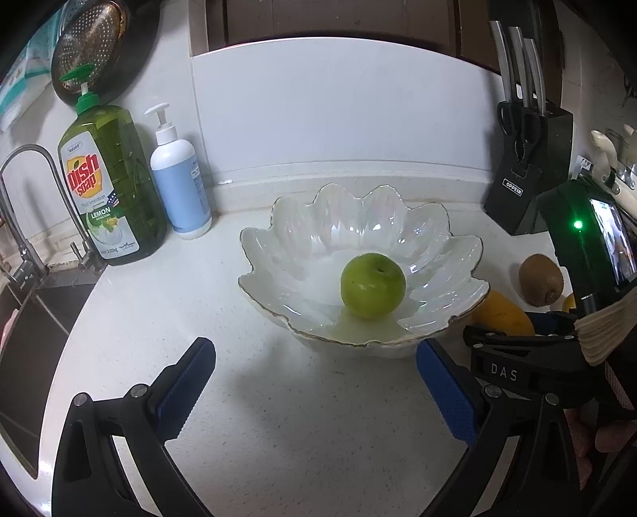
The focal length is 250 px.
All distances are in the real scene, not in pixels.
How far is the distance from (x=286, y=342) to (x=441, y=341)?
130 mm

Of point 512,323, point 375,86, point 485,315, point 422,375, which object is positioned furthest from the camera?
point 375,86

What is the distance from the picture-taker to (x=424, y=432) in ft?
0.420

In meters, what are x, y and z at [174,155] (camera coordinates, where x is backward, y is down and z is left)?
(-0.227, -0.133, 0.162)

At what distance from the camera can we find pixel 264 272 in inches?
7.47

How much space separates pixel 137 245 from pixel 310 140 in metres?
0.277

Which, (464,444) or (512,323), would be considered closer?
(464,444)

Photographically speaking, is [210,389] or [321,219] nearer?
[210,389]

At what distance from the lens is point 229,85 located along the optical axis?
236 millimetres

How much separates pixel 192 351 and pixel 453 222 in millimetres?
356

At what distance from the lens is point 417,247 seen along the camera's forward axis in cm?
22.8

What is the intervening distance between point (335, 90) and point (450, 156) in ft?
0.686

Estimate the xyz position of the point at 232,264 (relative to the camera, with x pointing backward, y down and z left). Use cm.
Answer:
(-26.4, -0.6, 9.3)

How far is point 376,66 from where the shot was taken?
229 millimetres

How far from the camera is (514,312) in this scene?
149mm

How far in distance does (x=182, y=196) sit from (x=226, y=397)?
233 millimetres

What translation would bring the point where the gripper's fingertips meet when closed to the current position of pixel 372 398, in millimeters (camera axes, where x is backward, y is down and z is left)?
(-22, 55, -41)

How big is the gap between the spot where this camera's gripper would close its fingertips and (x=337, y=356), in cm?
6.1

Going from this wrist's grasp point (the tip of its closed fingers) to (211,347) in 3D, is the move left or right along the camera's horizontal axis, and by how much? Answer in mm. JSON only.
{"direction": "left", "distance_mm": 47}

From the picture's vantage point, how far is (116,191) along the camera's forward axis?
20.9 centimetres

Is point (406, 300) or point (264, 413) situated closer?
point (264, 413)

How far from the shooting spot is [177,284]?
0.244 meters

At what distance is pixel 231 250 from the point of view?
0.928ft

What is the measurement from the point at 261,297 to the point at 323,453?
0.113 metres

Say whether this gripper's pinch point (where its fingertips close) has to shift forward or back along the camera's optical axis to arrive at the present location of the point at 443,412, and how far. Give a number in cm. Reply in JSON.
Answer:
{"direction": "back", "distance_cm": 5.7}

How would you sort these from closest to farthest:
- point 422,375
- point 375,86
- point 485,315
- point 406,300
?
1. point 422,375
2. point 485,315
3. point 406,300
4. point 375,86

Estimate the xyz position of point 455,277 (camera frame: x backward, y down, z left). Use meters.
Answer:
(-0.178, 0.006, -0.115)
